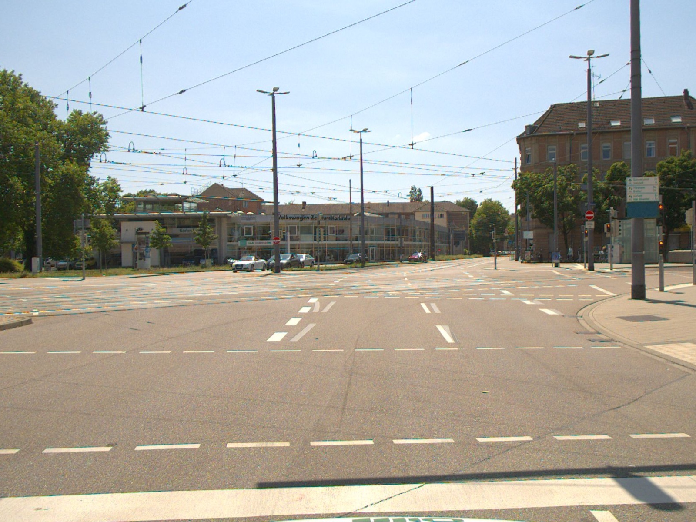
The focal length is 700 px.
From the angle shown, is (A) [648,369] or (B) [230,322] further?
(B) [230,322]

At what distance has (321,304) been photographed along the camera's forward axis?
821 inches

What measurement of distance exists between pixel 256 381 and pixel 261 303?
12.9m

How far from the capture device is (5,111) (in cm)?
7060

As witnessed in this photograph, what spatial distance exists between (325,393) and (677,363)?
559cm

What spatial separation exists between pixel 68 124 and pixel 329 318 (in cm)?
7247

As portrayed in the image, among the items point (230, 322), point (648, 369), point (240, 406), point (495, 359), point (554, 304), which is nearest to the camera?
point (240, 406)

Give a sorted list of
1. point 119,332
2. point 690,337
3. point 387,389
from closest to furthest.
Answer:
1. point 387,389
2. point 690,337
3. point 119,332

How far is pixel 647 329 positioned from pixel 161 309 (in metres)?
12.6

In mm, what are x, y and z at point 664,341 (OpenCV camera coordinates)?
(5731, 1384, 12554)

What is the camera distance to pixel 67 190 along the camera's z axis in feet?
237

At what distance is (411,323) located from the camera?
15935mm

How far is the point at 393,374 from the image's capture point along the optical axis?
30.1 feet

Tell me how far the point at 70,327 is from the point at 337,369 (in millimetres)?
7799

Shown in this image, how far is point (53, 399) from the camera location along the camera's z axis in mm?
7658

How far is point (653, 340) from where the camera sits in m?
12.7

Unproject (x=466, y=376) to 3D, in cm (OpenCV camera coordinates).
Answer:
(154, 142, 902)

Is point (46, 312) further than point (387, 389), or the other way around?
point (46, 312)

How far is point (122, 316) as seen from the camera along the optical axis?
17487 mm

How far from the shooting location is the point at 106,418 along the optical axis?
6706mm

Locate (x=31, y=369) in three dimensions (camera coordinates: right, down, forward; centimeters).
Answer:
(-427, 139, 962)

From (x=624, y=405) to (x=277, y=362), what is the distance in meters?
4.97
